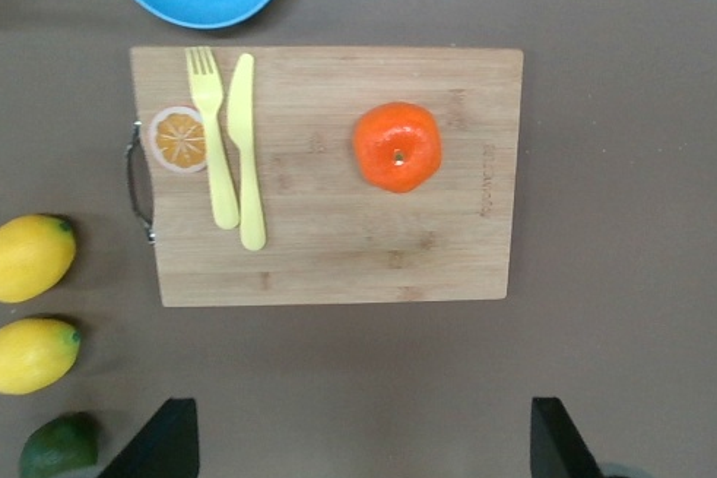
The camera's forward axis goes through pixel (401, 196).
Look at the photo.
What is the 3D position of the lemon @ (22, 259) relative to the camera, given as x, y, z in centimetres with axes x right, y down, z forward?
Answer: (-31.4, 5.2, 46.4)
